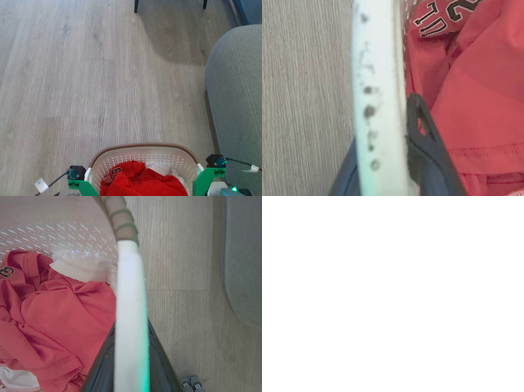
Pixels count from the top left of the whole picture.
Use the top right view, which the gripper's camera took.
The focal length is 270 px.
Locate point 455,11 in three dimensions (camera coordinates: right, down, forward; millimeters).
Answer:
(42, -59, 173)

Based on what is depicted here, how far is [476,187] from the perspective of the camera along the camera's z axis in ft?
0.546

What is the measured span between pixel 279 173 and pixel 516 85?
34.7 centimetres

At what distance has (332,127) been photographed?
385 millimetres

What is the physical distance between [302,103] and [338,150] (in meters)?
0.084

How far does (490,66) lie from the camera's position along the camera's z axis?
13.8cm

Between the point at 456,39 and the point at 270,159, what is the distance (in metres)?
0.322

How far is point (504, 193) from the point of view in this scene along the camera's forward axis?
0.568 feet

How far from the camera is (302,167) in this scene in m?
0.385

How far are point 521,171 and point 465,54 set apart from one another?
7.6 cm

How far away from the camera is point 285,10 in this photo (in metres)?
0.362

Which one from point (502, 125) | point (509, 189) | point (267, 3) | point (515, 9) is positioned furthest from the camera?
point (267, 3)

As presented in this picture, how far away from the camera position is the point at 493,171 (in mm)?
157

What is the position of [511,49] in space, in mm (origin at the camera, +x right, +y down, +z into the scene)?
(59, -24, 127)

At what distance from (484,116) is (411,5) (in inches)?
3.39

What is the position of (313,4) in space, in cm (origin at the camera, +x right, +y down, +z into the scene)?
(-11.2, -13.1, 36.4)

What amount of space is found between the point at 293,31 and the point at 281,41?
2.1 centimetres

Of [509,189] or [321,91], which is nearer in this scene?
[509,189]

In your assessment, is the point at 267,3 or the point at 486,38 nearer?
the point at 486,38

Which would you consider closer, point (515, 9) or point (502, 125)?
point (515, 9)

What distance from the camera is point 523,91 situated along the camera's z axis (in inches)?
5.63

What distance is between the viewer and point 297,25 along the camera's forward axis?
36.5 centimetres

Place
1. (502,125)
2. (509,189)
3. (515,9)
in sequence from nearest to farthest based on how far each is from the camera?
1. (515,9)
2. (502,125)
3. (509,189)
